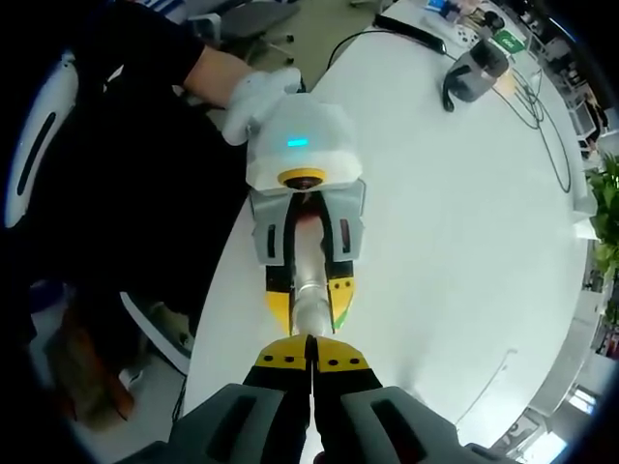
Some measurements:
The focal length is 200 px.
The camera is separated from pixel (x=409, y=340) by 23.7 cm.
Of pixel (x=288, y=131) and pixel (x=213, y=324), the shallower in depth is pixel (x=288, y=131).
The depth of pixel (x=483, y=304) is 24.0 cm.
Pixel (x=373, y=337) appears at a camera distance of 23.6 cm.
In camera coordinates, pixel (x=402, y=295) has a depth of 23.7 cm.
The camera's distance to pixel (x=486, y=312) comes out to 24.0 cm.
The estimated distance from pixel (x=213, y=324) to pixel (x=288, y=131) is 24.8 cm.
